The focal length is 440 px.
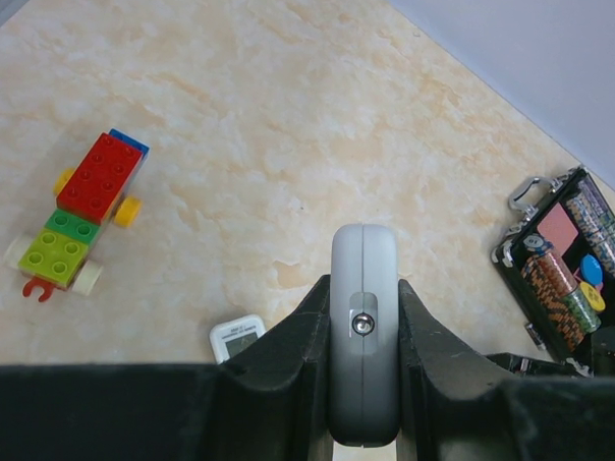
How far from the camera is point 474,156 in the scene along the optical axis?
2.114ft

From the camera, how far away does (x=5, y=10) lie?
427 mm

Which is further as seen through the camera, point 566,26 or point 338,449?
point 566,26

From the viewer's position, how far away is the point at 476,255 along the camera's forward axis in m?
0.584

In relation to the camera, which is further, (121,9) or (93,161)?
(121,9)

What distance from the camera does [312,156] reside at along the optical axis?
51.7cm

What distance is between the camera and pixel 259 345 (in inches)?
3.66

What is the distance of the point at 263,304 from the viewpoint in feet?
1.448

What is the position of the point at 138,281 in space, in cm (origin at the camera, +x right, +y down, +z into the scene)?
(-14.5, 4.4, 40.2)

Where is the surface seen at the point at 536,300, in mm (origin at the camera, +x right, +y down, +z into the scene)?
(311, 96, 564)

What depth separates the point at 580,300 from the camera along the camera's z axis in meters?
0.589

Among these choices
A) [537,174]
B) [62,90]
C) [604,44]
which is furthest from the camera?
[537,174]

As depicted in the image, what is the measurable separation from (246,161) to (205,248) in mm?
107

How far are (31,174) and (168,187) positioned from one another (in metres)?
0.106

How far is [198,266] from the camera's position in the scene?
16.81 inches

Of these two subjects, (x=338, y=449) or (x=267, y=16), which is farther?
(x=267, y=16)

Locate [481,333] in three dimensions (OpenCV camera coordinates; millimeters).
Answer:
(226, 134, 549)

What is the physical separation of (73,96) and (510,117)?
0.632 meters

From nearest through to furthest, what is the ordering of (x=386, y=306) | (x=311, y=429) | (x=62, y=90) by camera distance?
(x=311, y=429) → (x=386, y=306) → (x=62, y=90)

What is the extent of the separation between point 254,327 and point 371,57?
0.408m

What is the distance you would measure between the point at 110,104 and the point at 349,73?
11.55 inches

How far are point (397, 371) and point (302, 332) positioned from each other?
0.080 ft

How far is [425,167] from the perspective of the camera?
1.938ft
